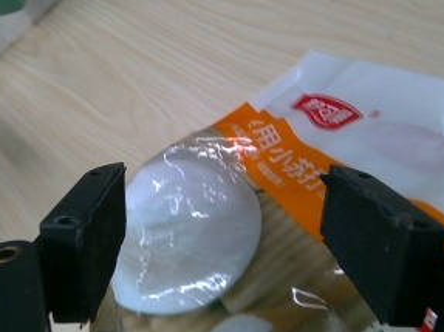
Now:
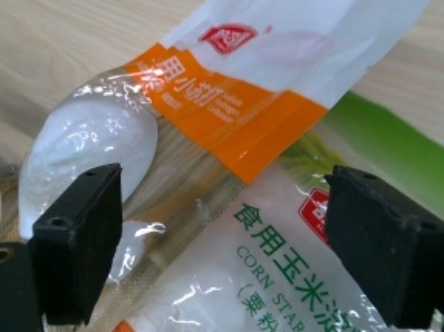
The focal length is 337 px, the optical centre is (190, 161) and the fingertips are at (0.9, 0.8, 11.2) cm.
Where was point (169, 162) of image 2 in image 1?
[282, 252]
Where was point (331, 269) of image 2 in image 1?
out of view
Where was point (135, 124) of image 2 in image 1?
[231, 192]
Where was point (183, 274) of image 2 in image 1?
out of view
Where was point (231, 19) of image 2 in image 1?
[326, 90]
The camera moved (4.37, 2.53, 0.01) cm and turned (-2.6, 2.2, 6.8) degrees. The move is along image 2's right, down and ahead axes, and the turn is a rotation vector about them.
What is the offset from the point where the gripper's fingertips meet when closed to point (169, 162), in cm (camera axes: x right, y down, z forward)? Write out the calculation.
Same point in image 1: (282, 252)
Lens distortion: small
With the camera's turn undone = (282, 252) rotated by (2.6, -2.2, -6.8) degrees = (276, 224)
Shift in x = 276 − 169 = 107 px
Pixels from centre = 276 − 190 = 86 px
Depth = (focal length × move right − pixels from centre × move ahead) ÷ shift = (337 × 4.37 − 86 × 0.01) ÷ 107 = (1472.69 − 0.86) ÷ 107 = 1471.83 ÷ 107 = 13.8 cm
Right of the camera = (x − centre x) × depth ÷ focal length = (169 − 190) × 13.8 ÷ 337 = -0.9 cm
Down from the camera = (y − centre y) × depth ÷ focal length = (162 − 161) × 13.8 ÷ 337 = 0.0 cm
From the fingertips = (right, down, depth) − fingertips = (-0.9, 0.0, 13.8) − (0.9, 0.8, 11.2) = (-1.8, -0.8, 2.6) cm
Between the fingers? no
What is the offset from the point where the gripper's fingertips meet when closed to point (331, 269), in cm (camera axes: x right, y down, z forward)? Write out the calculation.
Same point in image 1: out of view, so can't triangulate
Depth ≈ 12.6 cm
Right of the camera = (x − centre x) × depth ÷ focal length = (331 − 190) × 12.6 ÷ 337 = 5.3 cm
Down from the camera = (y − centre y) × depth ÷ focal length = (269 − 161) × 12.6 ÷ 337 = 4.0 cm
From the fingertips = (right, down, depth) − fingertips = (5.3, 4.0, 12.6) − (0.9, 0.8, 11.2) = (4.4, 3.2, 1.4) cm
Between the fingers? no
